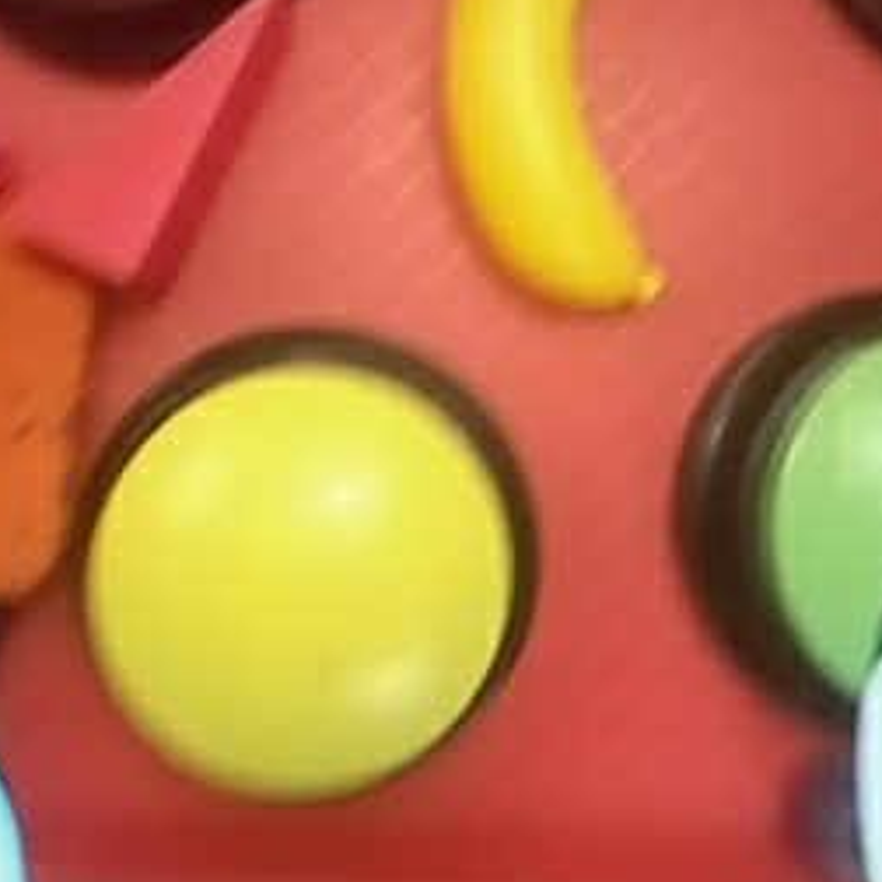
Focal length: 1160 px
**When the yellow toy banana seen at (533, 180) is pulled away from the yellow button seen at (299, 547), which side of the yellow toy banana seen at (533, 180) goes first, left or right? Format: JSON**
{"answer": "right"}

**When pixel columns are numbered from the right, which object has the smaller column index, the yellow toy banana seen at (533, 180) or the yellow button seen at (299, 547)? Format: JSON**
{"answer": "the yellow toy banana"}

